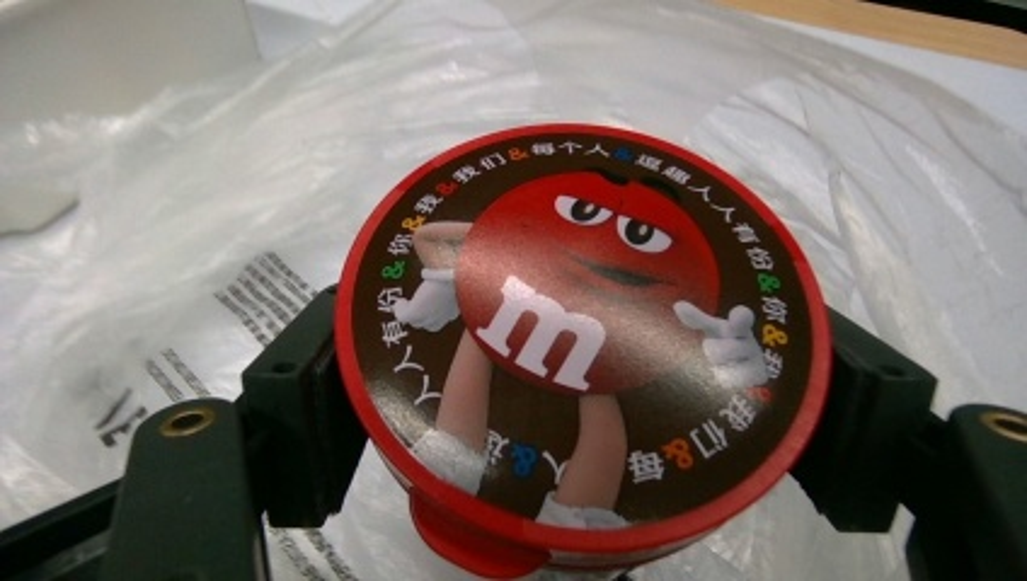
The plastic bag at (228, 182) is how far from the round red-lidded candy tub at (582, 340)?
16.4 centimeters
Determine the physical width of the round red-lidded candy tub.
6.7 centimeters
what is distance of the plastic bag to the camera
18.4 centimeters
